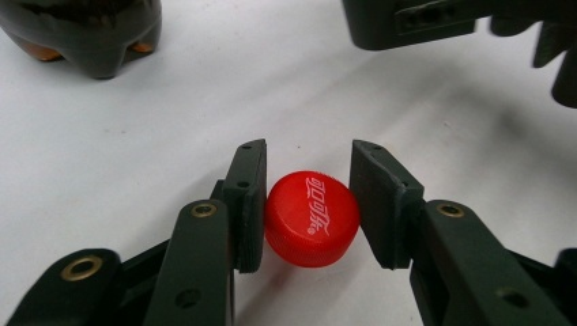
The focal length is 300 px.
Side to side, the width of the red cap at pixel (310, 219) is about 2.8 centimeters.
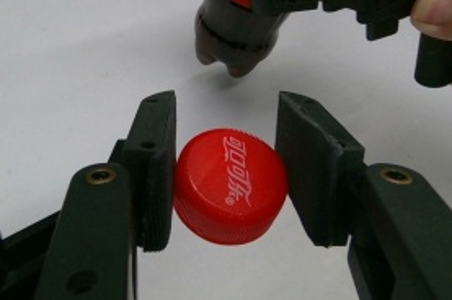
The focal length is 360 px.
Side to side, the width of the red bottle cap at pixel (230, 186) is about 2.8 centimeters.
